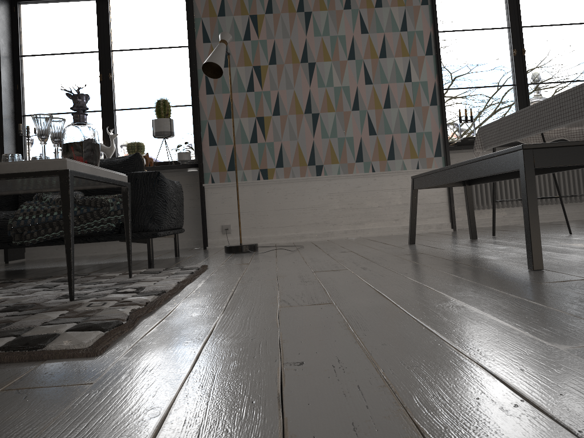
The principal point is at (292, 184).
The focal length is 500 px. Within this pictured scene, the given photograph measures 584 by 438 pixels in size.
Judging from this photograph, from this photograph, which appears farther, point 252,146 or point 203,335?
point 252,146

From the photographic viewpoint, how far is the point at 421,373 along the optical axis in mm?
788

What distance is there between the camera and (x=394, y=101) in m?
4.79

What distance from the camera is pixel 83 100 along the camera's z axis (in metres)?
2.31

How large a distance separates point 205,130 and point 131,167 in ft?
3.97

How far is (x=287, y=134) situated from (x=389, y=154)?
980 mm

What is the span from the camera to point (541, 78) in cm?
3680

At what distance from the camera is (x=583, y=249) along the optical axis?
2352 mm

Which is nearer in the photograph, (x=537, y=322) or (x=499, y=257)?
(x=537, y=322)

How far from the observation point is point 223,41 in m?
3.86

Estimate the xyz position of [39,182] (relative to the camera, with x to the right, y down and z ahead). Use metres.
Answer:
(-1.00, -0.01, 1.99)

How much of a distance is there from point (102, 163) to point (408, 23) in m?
3.10

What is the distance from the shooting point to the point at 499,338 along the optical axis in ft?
3.10

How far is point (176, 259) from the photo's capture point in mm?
3493

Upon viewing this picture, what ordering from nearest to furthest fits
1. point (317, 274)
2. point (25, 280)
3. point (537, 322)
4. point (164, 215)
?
point (537, 322) < point (317, 274) < point (25, 280) < point (164, 215)

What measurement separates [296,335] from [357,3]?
4.33 m

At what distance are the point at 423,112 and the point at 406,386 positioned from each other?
431cm

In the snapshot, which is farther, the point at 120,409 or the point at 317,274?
the point at 317,274

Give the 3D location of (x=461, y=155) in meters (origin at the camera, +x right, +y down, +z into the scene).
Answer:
(1.70, -0.29, 5.07)

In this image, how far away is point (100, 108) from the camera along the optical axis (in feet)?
117

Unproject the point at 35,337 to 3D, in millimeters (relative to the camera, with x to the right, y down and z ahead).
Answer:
(-572, 342, 1126)

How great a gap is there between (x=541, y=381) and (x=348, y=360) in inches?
12.0

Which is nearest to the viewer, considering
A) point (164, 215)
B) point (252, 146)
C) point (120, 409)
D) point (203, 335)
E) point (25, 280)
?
point (120, 409)
